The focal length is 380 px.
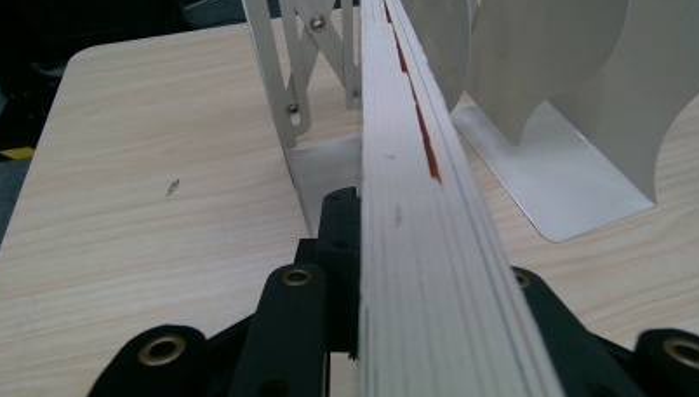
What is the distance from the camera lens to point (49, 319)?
217 millimetres

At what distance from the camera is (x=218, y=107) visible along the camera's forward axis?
326 mm

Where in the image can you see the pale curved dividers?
(593, 89)

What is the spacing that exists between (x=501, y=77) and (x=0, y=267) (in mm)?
347

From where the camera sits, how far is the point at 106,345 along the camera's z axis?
0.207 m

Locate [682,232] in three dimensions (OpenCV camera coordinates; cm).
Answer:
(21.3, 2.2, 23.7)

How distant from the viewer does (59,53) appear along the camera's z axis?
1.140 m

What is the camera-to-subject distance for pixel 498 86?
0.260 metres

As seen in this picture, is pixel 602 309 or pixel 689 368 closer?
pixel 689 368

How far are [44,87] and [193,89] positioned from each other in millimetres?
1126

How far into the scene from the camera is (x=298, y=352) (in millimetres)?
62

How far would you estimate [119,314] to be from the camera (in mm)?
217

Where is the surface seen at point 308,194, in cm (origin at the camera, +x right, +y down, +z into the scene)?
(-2.8, -0.3, 26.5)

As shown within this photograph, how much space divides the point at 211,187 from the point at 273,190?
0.151 feet

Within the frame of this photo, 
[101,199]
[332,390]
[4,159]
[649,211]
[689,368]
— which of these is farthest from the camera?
[4,159]

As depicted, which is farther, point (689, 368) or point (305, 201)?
point (305, 201)

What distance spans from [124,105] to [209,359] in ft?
1.088

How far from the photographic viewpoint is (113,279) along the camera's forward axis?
231mm
